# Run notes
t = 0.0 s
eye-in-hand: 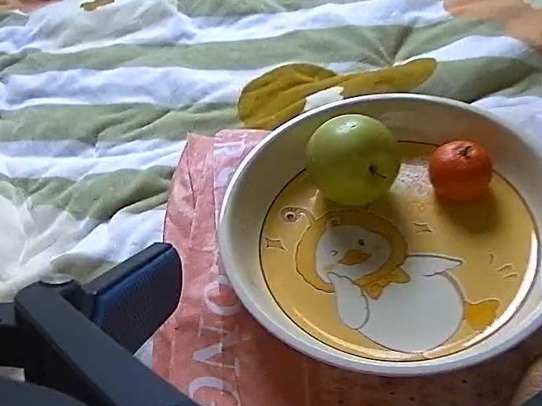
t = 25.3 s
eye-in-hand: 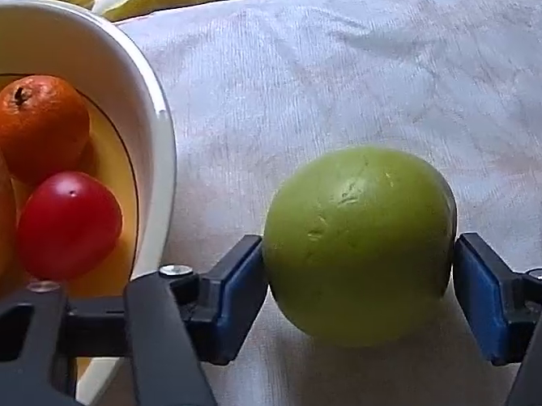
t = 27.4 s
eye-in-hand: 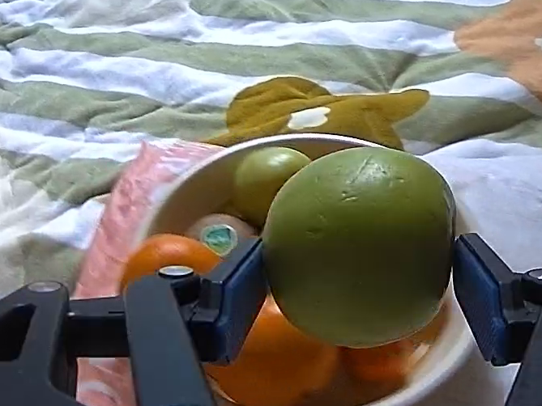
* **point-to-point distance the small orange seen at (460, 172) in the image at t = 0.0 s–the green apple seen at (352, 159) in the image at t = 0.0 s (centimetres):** 6
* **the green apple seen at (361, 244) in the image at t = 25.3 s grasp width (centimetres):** 4
